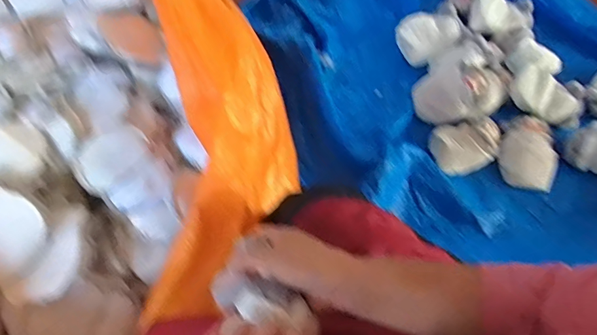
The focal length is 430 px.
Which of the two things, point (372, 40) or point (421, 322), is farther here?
point (372, 40)

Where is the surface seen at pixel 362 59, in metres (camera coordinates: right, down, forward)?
(0.177, -0.297, 1.170)

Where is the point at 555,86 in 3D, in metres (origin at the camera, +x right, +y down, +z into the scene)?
(0.641, -0.203, 1.065)

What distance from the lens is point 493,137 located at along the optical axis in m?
1.021

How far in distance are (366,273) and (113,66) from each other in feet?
2.384

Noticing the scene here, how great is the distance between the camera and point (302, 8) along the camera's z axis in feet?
3.854

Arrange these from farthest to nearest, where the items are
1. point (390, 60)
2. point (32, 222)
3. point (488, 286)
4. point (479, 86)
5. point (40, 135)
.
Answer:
point (390, 60) → point (479, 86) → point (40, 135) → point (32, 222) → point (488, 286)

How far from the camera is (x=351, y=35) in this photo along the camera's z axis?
1.186 metres

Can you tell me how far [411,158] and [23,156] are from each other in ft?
2.600

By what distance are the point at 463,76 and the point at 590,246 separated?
478mm

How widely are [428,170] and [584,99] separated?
0.437m

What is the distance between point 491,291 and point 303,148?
27.76 inches

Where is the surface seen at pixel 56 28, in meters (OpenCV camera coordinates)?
(-0.512, -0.294, 0.903)

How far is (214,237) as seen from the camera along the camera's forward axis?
69.6 centimetres

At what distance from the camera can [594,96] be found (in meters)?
1.049

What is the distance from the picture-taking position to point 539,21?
46.78 inches

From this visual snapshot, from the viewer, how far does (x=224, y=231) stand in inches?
27.78

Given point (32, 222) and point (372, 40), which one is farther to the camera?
point (372, 40)

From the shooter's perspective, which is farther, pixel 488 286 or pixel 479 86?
pixel 479 86

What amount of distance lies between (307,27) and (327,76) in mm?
155

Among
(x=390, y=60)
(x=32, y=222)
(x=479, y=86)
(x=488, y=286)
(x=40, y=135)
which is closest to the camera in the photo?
(x=488, y=286)

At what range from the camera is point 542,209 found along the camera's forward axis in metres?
0.998

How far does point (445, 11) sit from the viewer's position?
1.161 metres
